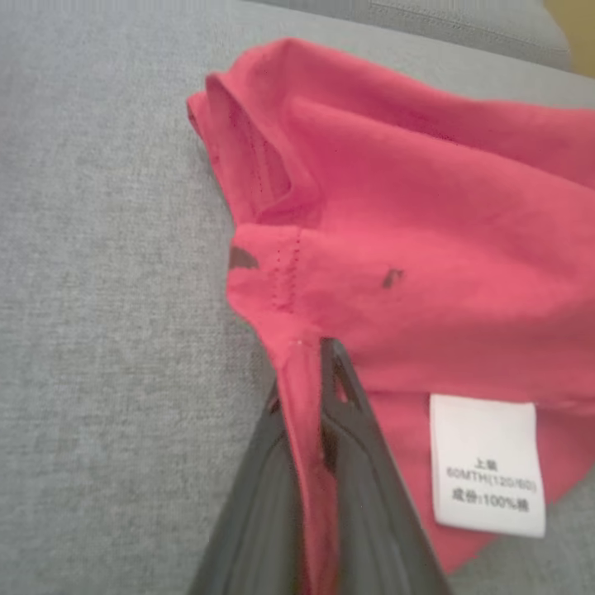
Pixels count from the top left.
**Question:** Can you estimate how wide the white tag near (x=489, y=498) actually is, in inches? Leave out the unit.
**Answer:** 1.0

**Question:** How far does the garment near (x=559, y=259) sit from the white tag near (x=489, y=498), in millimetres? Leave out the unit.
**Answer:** 61

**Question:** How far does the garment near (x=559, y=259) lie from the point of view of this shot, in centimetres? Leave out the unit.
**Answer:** 10.0

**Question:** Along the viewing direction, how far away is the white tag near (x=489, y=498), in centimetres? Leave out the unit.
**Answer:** 9.2

